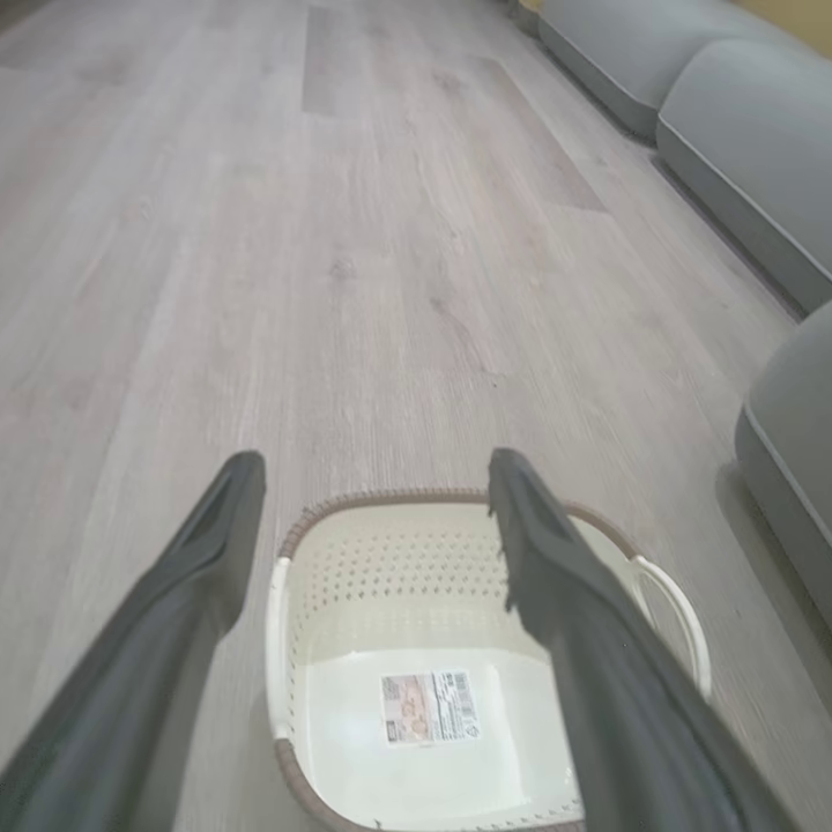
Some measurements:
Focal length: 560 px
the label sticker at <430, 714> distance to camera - 48 cm
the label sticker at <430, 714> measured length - 8 cm
